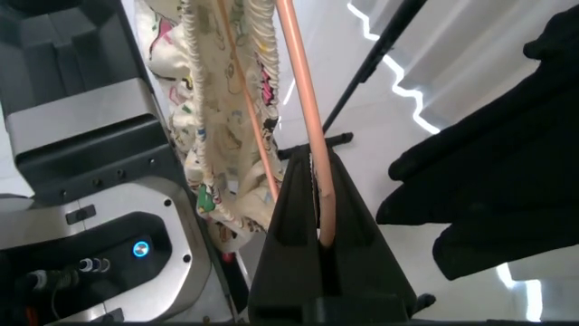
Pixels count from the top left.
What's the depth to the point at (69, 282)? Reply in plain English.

0.27m.

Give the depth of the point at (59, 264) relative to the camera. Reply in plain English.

Roughly 0.28m from the viewpoint.

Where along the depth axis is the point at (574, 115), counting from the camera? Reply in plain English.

The depth is 0.42m.

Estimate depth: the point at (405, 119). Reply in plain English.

Somewhere near 1.44m.

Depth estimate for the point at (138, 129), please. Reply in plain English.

I'd say 0.33m.

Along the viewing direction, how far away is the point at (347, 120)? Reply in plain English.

Roughly 1.39m.

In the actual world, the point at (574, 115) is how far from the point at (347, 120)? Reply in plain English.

Approximately 0.99m.

